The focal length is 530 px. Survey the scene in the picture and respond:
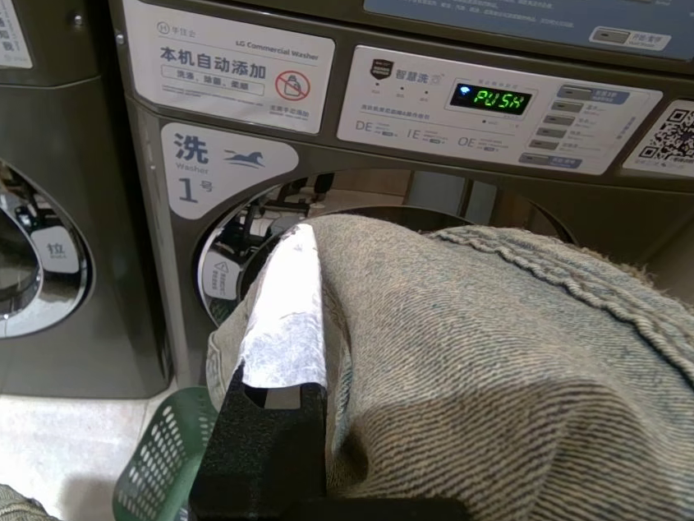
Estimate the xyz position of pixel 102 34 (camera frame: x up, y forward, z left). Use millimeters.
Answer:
(232, 525, 251)

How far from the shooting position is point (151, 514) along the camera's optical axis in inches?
38.06

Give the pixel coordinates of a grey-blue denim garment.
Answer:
(512, 377)

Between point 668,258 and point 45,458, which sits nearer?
point 668,258

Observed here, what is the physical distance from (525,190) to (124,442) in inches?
39.35

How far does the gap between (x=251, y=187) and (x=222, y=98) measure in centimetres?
12.1

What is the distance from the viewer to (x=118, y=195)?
69.4 centimetres

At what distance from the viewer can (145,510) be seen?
0.941 meters

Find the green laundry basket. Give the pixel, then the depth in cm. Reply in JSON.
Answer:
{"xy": [159, 467], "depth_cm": 97.0}

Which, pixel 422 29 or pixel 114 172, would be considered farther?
pixel 114 172

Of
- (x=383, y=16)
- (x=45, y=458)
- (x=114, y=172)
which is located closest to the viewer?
(x=383, y=16)

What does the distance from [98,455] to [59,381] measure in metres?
0.186

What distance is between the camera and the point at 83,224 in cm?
71.0

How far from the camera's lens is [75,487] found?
1069mm

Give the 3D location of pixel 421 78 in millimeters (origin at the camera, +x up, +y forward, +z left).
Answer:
(163, 484, -65)

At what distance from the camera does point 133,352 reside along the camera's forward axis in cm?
101.7

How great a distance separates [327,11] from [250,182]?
0.220 metres

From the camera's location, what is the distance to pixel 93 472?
1.094m

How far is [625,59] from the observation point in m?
0.472
